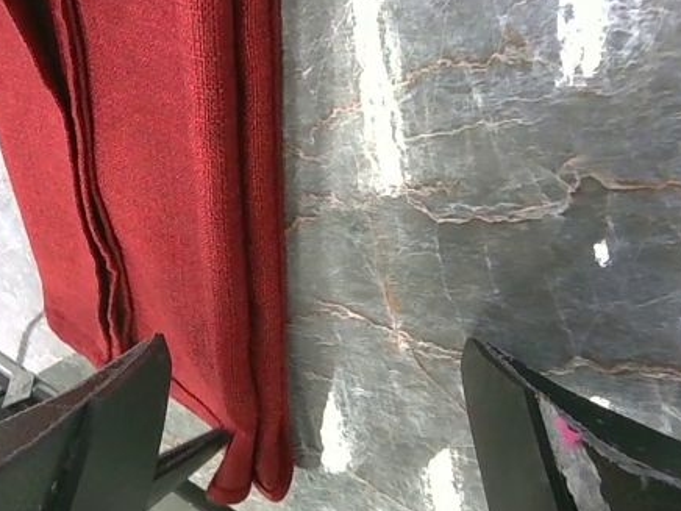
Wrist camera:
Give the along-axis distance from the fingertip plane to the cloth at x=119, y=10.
Roughly 9.4 cm
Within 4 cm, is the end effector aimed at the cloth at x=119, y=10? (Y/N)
N
